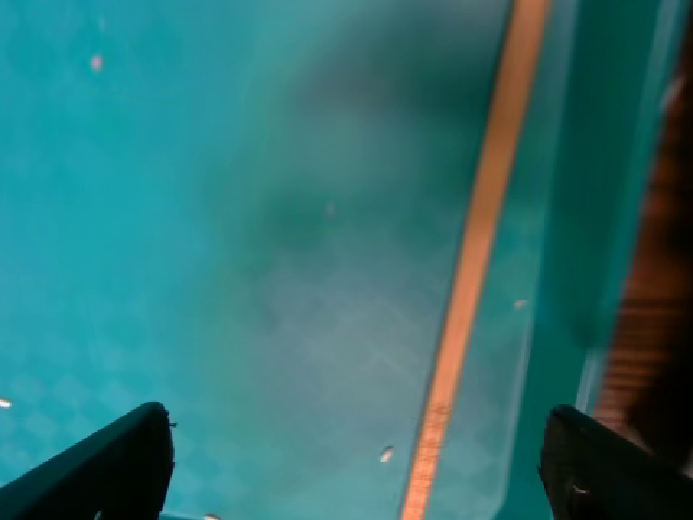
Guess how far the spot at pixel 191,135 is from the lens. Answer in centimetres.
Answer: 11.9
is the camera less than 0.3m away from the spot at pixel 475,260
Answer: yes
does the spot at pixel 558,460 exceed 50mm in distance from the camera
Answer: yes
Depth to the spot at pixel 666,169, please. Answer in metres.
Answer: 0.107
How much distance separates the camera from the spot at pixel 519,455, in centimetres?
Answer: 13.7
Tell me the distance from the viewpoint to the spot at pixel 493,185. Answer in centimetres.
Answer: 11.1
